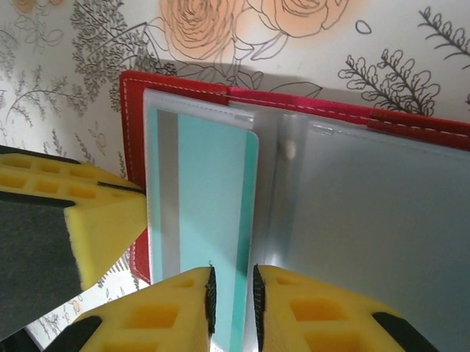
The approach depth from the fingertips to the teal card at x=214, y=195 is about 19 mm.
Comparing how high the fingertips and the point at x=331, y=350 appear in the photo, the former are higher.
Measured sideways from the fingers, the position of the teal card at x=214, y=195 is 7 mm to the left.
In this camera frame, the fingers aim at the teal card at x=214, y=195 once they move up.
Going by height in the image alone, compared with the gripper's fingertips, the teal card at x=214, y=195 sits higher.
